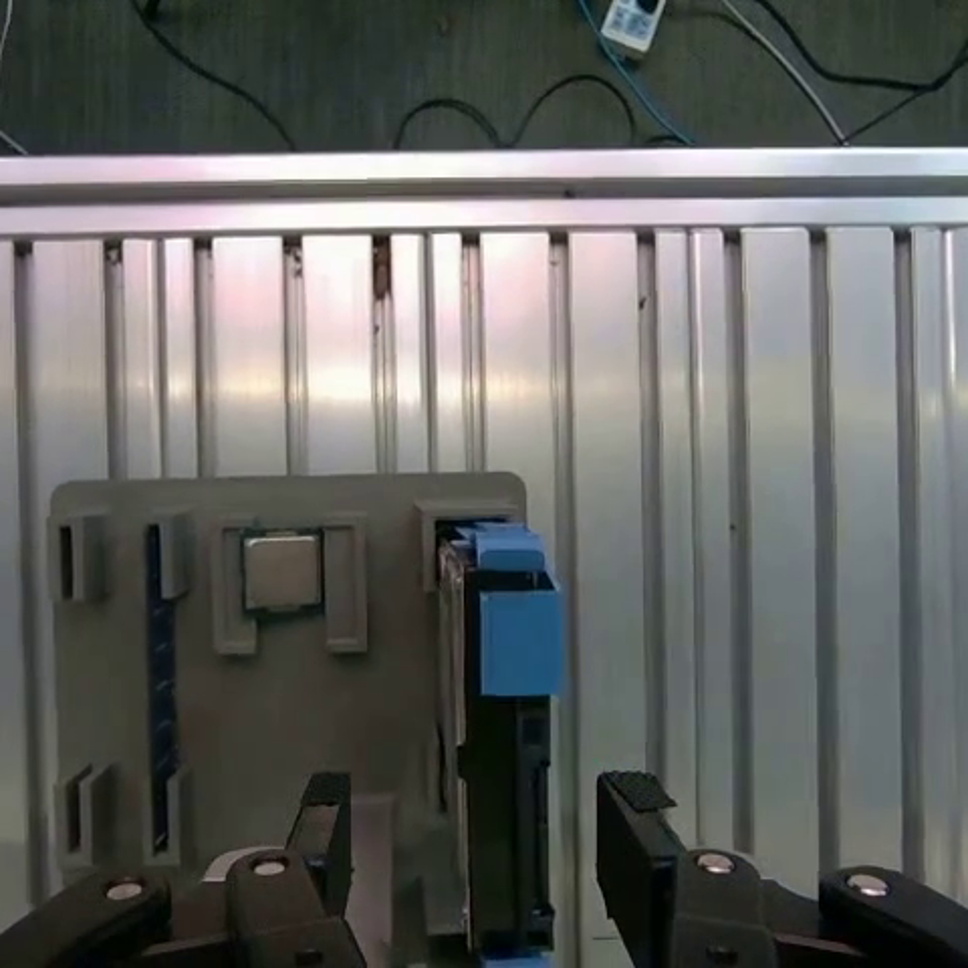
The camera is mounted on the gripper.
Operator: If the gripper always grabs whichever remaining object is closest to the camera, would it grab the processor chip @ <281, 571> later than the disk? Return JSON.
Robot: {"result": "yes"}
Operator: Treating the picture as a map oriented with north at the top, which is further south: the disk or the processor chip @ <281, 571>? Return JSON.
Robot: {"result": "the disk"}
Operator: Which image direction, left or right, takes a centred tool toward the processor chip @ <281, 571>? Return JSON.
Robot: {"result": "left"}
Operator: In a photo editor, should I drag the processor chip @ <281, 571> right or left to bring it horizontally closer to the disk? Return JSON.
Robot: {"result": "right"}
